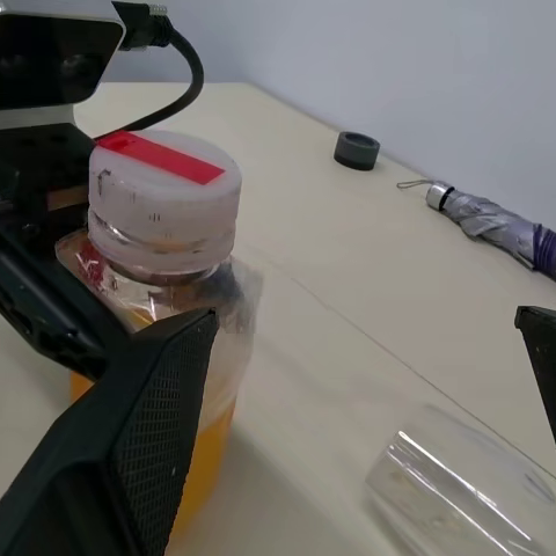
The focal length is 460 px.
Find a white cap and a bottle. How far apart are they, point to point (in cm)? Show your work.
White cap: pixel (161, 222), depth ≈ 10.9 cm
Bottle: pixel (151, 254), depth ≈ 11.4 cm
Offset across the image ≈ 0.8 cm
Depth offset = 11.4 - 10.9 = 0.5 cm
Straight-line distance = sqrt(offset across the image^2 + depth offset^2) = sqrt(0.8^2 + 0.5^2) = 0.9 cm
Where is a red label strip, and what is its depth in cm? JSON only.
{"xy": [131, 145], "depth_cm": 12.1}
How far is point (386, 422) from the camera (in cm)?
29.7
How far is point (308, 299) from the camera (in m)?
0.38
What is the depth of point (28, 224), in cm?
14.0
